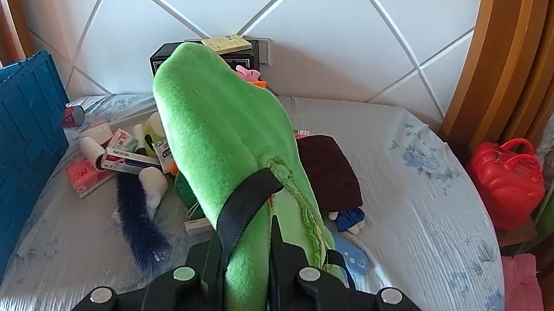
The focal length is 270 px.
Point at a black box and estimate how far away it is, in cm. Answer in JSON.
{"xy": [248, 58], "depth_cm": 63.6}
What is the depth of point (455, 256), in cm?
39.7
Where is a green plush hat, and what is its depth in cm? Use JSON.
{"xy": [226, 128], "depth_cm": 11.4}
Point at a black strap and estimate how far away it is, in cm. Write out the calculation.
Pixel: (248, 198)
Edge pixels: (225, 202), (250, 221)
Span in the image = √((250 - 225)² + (221 - 202)²) = 31 px
Physical span ≈ 1.2 cm
Distance from the camera = focal length × physical span / span in the image = 270 × 1.2 / 31 = 10.5 cm
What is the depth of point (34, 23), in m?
0.722
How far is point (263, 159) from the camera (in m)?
0.141
